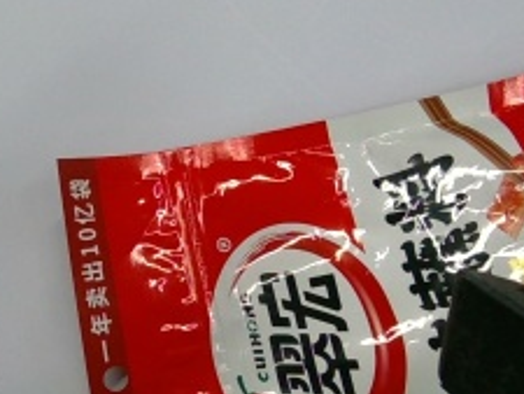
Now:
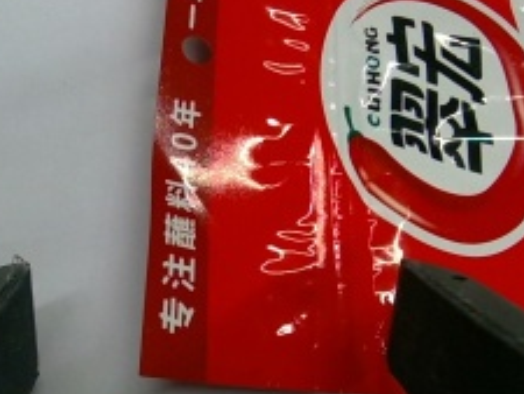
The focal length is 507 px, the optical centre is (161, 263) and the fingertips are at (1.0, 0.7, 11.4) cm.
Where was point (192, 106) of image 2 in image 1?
out of view
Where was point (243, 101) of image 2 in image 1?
out of view
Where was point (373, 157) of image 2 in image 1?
out of view
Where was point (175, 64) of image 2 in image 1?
out of view
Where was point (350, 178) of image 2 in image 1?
out of view
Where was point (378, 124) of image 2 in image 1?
[267, 379]
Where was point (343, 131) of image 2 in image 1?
out of view
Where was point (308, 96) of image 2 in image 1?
[208, 381]
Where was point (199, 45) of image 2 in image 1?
[116, 374]
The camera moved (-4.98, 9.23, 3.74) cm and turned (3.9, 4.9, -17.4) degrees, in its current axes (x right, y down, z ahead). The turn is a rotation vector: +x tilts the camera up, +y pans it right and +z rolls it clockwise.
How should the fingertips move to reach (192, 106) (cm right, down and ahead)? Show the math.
In image 1: out of view, so can't triangulate
Estimated depth ≈ 11.9 cm
Right of the camera = (x − centre x) × depth ÷ focal length = (192 − 161) × 11.9 ÷ 507 = 0.7 cm
Down from the camera = (y − centre y) × depth ÷ focal length = (106 − 263) × 11.9 ÷ 507 = -3.7 cm
From the fingertips = (right, down, depth) − fingertips = (0.7, -3.7, 11.9) − (1.0, 0.7, 11.4) = (-0.3, -4.4, 0.5) cm
Would closing now pinch that exact spot? no
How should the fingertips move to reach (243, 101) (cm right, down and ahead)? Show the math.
In image 1: out of view, so can't triangulate
Estimated depth ≈ 12.3 cm
Right of the camera = (x − centre x) × depth ÷ focal length = (243 − 161) × 12.3 ÷ 507 = 2.0 cm
Down from the camera = (y − centre y) × depth ÷ focal length = (101 − 263) × 12.3 ÷ 507 = -3.9 cm
From the fingertips = (right, down, depth) − fingertips = (2.0, -3.9, 12.3) − (1.0, 0.7, 11.4) = (1.0, -4.6, 0.9) cm
Would closing now pinch that exact spot? no
